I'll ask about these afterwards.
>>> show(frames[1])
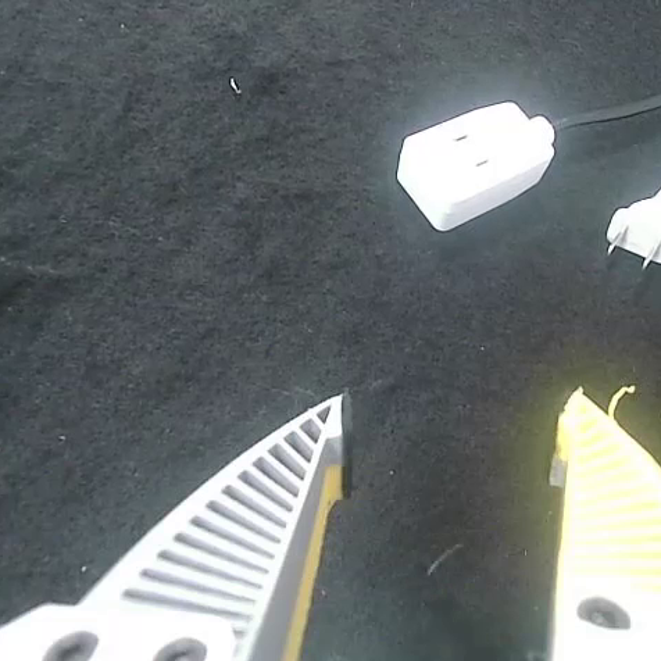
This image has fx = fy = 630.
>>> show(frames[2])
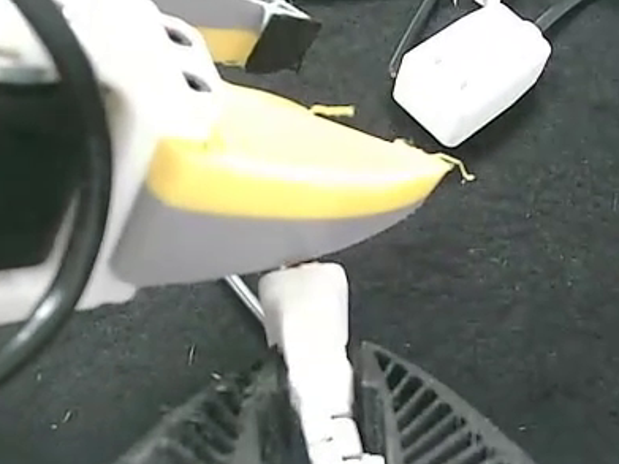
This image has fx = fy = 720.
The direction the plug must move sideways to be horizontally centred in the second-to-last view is left.
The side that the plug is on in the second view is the right.
